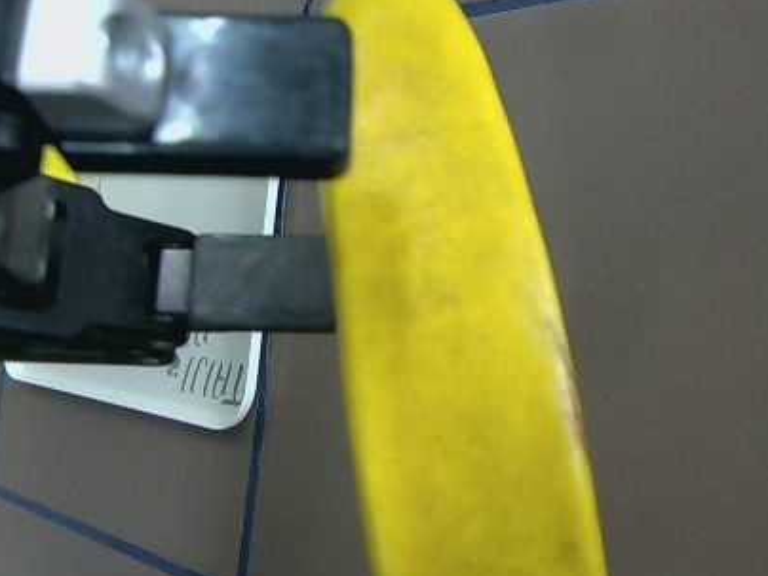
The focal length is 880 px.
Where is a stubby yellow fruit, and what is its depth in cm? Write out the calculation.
Pixel: (460, 388)
Endpoints: (339, 334), (557, 299)
Apparent span = √((557 − 339)² + (334 − 299)²) = 221 px
Actual span ≈ 3.4 cm
Distance = focal length × actual span / apparent span = 880 × 3.4 / 221 = 13.5 cm
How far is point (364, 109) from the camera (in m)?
0.143
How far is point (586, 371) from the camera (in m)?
0.465
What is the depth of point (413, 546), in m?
0.126
